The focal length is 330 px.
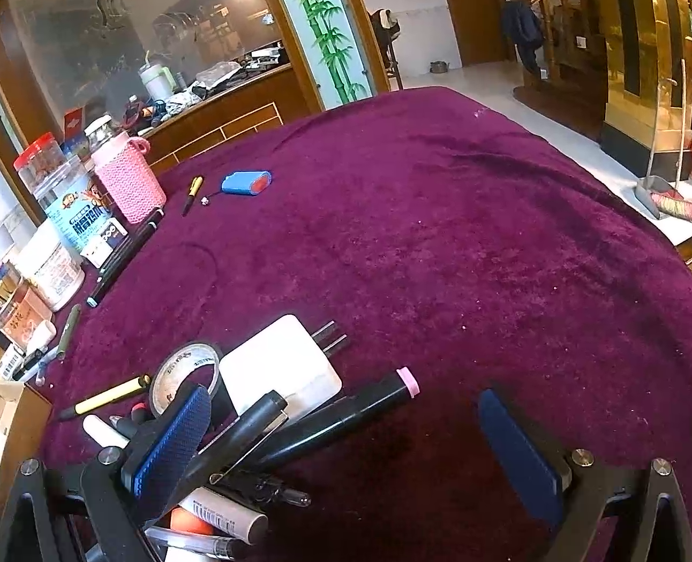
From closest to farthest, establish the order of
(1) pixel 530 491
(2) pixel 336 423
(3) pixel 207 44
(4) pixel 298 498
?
(1) pixel 530 491 → (4) pixel 298 498 → (2) pixel 336 423 → (3) pixel 207 44

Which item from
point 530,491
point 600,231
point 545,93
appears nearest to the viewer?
point 530,491

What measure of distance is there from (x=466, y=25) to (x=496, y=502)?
16.512 ft

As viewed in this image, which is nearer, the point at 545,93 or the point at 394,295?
the point at 394,295

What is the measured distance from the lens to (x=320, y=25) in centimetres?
95.2

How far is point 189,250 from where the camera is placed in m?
0.32

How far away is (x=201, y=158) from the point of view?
578mm

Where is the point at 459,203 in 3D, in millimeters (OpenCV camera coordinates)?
(89, -62, 244)

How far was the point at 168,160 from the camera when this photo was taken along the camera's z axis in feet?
3.42

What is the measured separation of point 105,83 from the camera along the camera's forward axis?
931mm

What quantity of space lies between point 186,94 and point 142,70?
32.9 cm

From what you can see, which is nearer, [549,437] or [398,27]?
[549,437]

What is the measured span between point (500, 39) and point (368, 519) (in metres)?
5.30

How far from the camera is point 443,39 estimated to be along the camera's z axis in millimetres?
3384

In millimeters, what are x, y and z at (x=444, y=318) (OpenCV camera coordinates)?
(54, 20, 173)

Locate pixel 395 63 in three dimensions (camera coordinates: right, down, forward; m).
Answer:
(0.459, -2.024, 2.557)

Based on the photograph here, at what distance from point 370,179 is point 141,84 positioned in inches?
51.95

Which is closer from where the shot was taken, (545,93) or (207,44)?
(207,44)

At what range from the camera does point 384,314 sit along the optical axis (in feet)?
0.61

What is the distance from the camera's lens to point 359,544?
4.03 inches

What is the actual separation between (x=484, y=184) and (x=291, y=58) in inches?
39.30

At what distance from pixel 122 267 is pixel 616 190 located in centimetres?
197.2

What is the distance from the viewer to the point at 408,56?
349.4cm
